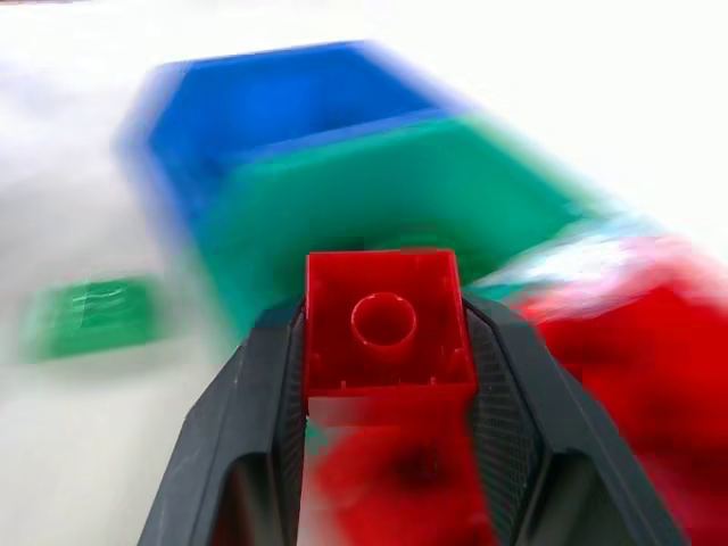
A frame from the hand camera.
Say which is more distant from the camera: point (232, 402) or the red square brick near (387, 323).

Farther: the red square brick near (387, 323)

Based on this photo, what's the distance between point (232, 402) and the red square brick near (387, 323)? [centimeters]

Roughly 3.6 centimeters in a straight line.

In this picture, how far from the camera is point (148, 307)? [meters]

I'd estimate 0.235 meters.

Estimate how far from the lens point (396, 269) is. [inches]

Around 3.6 inches.

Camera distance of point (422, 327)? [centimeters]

The camera is 8.9 centimeters from point (422, 327).

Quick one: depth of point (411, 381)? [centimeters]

It's about 8.5 centimeters away.

